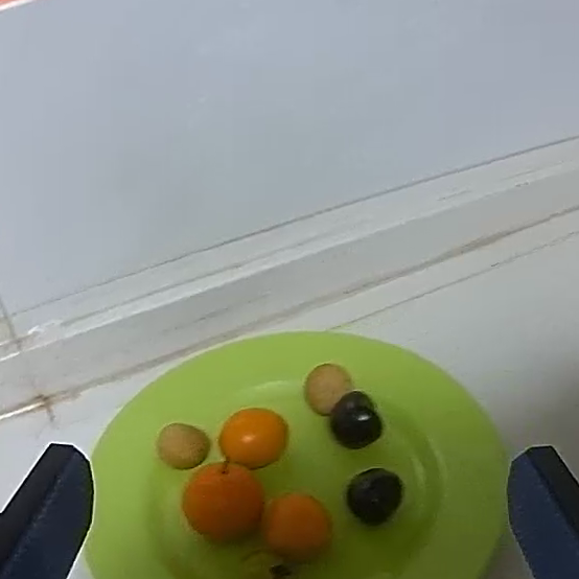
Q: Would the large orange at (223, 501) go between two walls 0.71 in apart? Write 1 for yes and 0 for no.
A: 0
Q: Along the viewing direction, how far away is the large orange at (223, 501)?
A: 11.1 in
